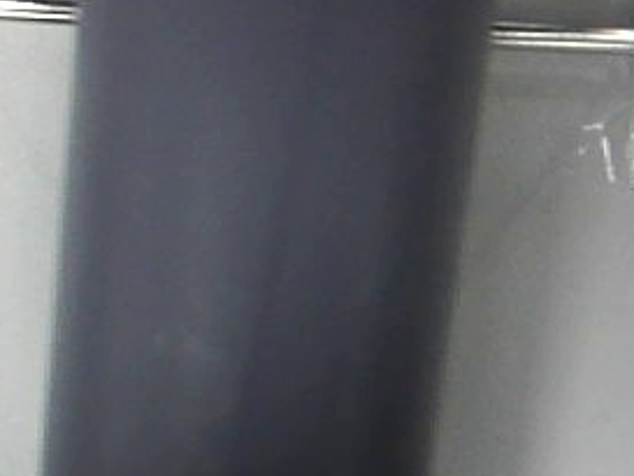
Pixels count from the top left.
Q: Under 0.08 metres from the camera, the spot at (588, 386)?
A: no
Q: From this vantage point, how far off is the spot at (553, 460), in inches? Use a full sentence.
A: The distance from the camera to the spot at (553, 460) is 8.1 inches.
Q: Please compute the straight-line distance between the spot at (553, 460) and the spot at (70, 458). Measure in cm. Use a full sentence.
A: Going straight from the spot at (553, 460) to the spot at (70, 458) covers 14.1 centimetres.
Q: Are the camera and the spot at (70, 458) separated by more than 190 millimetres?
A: no
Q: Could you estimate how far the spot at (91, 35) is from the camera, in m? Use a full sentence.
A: Seen from the camera, the spot at (91, 35) lies at a depth of 0.076 metres.
